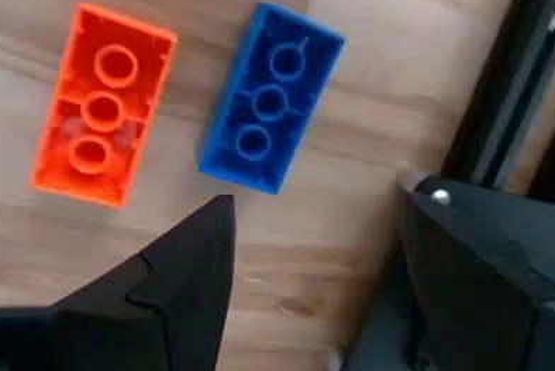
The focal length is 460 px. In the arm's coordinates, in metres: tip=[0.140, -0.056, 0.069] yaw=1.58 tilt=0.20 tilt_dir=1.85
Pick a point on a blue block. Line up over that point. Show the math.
Blue block: at (289, 52)
Where the gripper would land: (275, 128)
Gap right in the picture: about 0.005 m
Gap up in the picture: about 0.029 m
Picture right, in the arm's axes = (cos(yaw), sin(yaw)) = (cos(1.58), sin(1.58)) = (-0.009, 1.000)
Picture up, in the arm's axes = (-sin(yaw), cos(yaw)) = (-1.000, -0.009)
Move = gap right * picture right + gap up * picture up = 0.005 * (-0.009, 1.000) + 0.029 * (-1.000, -0.009) = (-0.029, 0.005) m
Goal = tip + move = (0.140, -0.056) + (-0.029, 0.005) = (0.111, -0.051) m
Distance to move = sqrt((-0.029)^2 + 0.005^2) = 0.029 m
Already lined up (within 0.02 m)? 0.029 >= 0.02, so no
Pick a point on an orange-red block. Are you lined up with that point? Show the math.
Orange-red block: at (120, 50)
Where the gripper would land: (275, 128)
Gap right in the picture: about -0.053 m
Gap up in the picture: about 0.032 m
Picture right, in the arm's axes = (cos(yaw), sin(yaw)) = (cos(1.58), sin(1.58)) = (-0.009, 1.000)
Picture up, in the arm's axes = (-sin(yaw), cos(yaw)) = (-1.000, -0.009)
Move = gap right * picture right + gap up * picture up = -0.053 * (-0.009, 1.000) + 0.032 * (-1.000, -0.009) = (-0.032, -0.053) m
Goal = tip + move = (0.140, -0.056) + (-0.032, -0.053) = (0.108, -0.109) m
Distance to move = sqrt((-0.032)^2 + (-0.053)^2) = 0.062 m
Lined up (within 0.02 m)? 0.062 >= 0.02, so no
